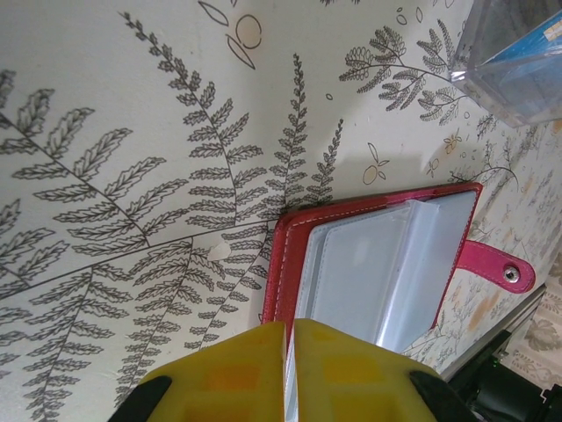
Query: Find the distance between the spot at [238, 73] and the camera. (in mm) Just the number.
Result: 83
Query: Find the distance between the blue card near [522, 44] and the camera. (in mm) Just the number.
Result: 134
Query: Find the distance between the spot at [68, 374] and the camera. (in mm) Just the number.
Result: 82
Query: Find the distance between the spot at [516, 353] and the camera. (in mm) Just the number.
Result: 665
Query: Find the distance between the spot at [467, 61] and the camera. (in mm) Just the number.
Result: 141
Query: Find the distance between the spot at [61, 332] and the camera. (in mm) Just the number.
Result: 78
